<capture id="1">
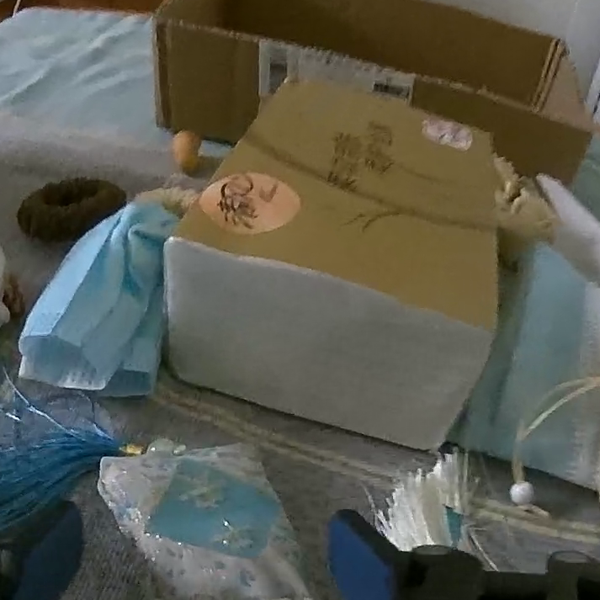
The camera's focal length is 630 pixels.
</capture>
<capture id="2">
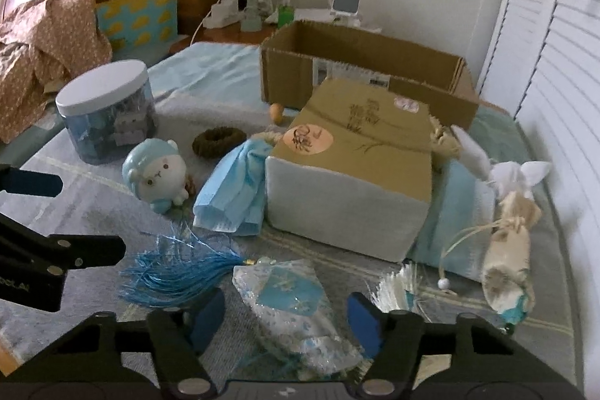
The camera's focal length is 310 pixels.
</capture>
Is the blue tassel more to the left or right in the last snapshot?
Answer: left
